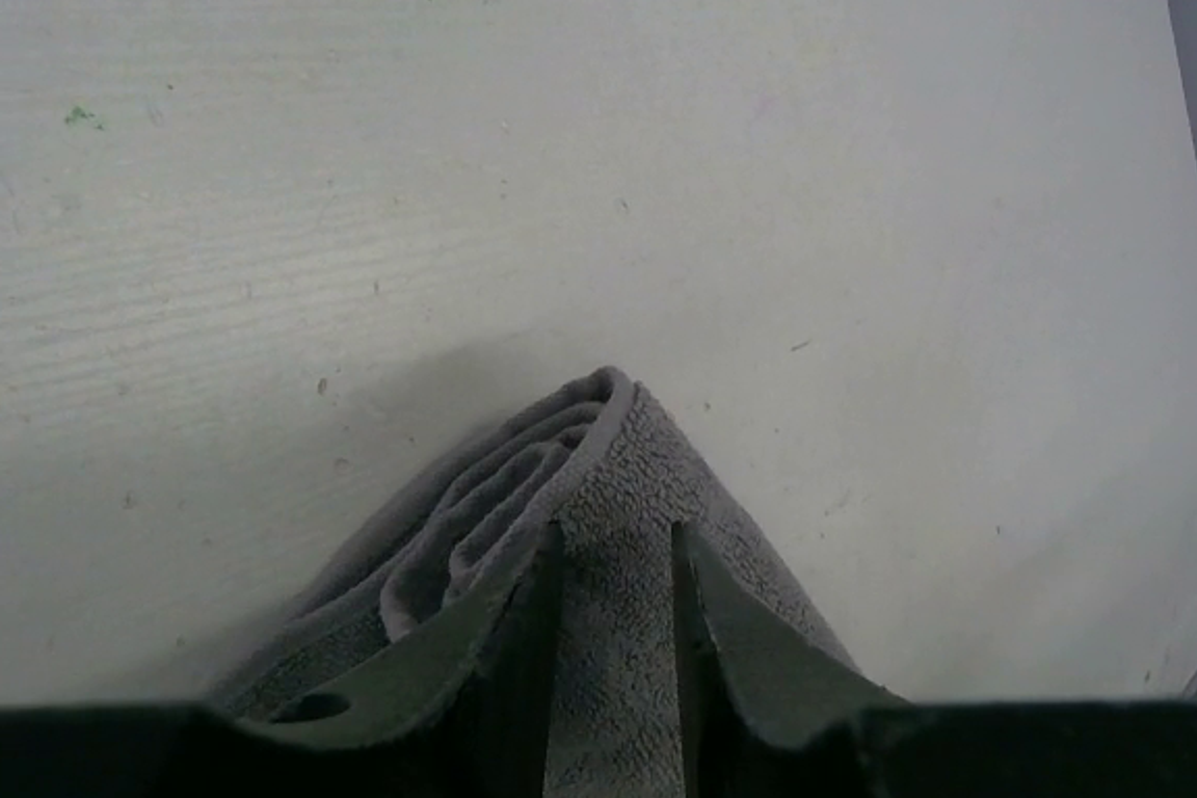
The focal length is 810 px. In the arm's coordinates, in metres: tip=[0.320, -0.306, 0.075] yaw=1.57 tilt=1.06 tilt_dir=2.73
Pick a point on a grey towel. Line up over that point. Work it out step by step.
Grey towel: pixel (597, 460)
Where the gripper would land: (606, 531)
Gap right in the image ≈ -0.001 m
Gap up in the image ≈ 0.014 m
Image right, in the arm's axes = (cos(yaw), sin(yaw)) = (cos(1.57), sin(1.57)) = (0.001, 1.000)
Image up, in the arm's axes = (-sin(yaw), cos(yaw)) = (-1.000, 0.001)
Move = gap right × image right + gap up × image up = -0.001 × (0.001, 1.000) + 0.014 × (-1.000, 0.001) = (-0.014, -0.001) m
Goal = tip + move = (0.320, -0.306) + (-0.014, -0.001) = (0.306, -0.307) m
Length of the move = √((-0.014)² + (-0.001)²) = 0.014 m
Lined up before moving (within 0.02 m)? 0.014 < 0.02, so yes
